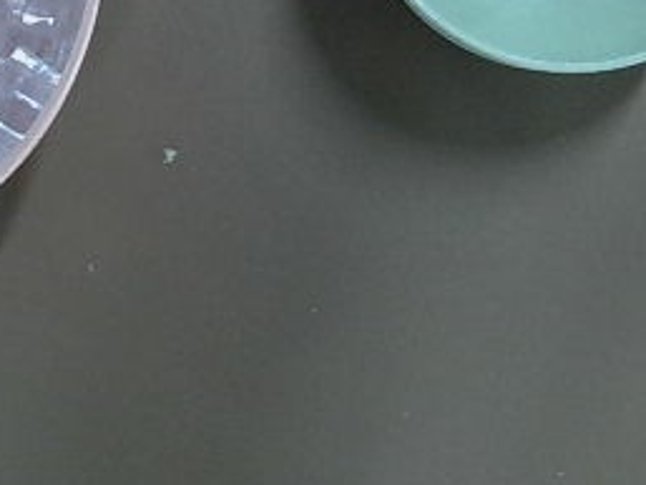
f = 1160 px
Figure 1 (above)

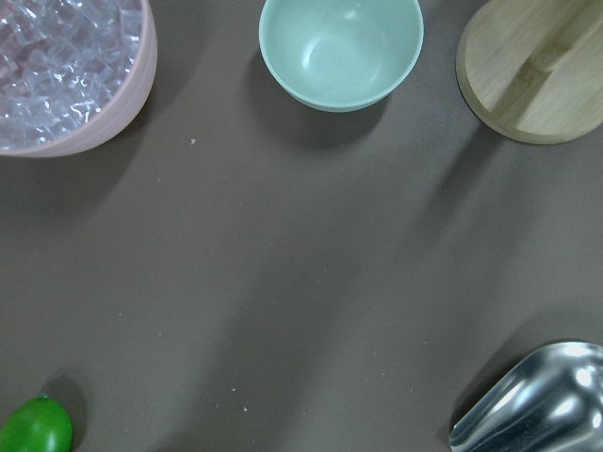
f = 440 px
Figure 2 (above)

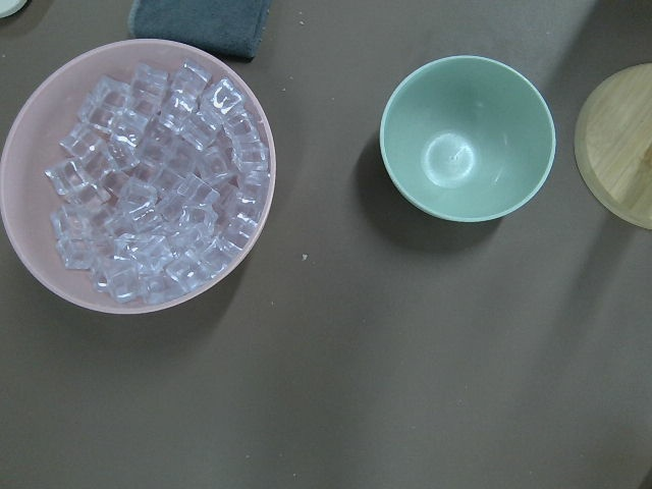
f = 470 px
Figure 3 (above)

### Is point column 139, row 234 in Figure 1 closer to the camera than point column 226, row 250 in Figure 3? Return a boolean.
false

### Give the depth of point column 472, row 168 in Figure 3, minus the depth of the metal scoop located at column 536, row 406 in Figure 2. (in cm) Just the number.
6.0

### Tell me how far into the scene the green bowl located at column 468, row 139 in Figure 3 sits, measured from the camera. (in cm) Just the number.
40.9

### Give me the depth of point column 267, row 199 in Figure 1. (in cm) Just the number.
41.5

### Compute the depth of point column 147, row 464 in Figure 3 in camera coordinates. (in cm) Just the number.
39.0

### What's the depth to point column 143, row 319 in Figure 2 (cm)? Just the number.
39.1

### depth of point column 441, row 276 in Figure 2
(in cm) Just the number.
38.0

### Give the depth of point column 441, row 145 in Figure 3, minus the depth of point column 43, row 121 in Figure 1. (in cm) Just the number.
9.2

